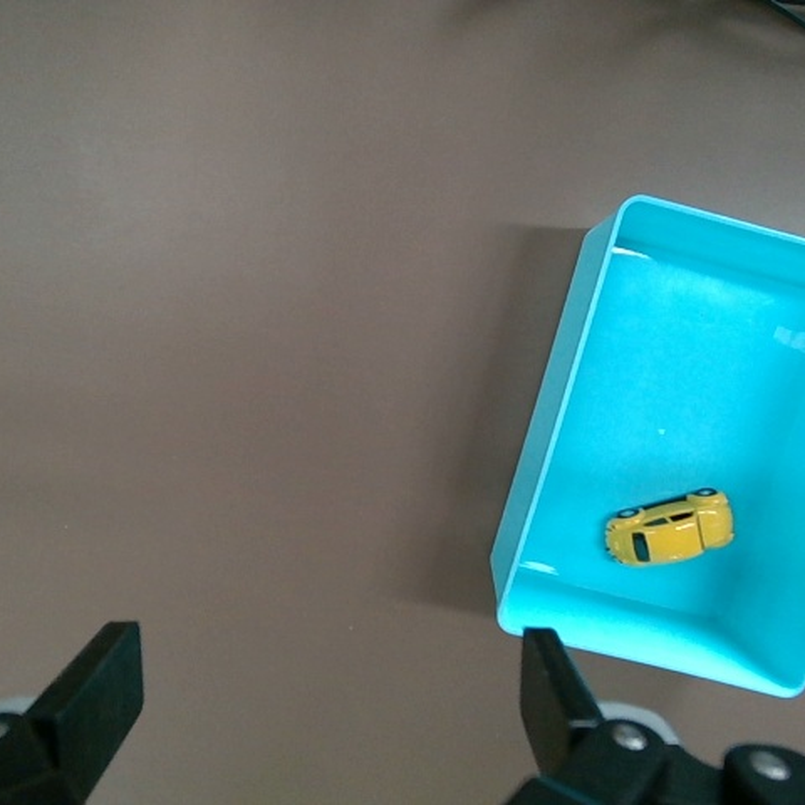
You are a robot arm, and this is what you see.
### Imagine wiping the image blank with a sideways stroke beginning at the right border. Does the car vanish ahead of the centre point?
yes

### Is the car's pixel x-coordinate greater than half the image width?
yes

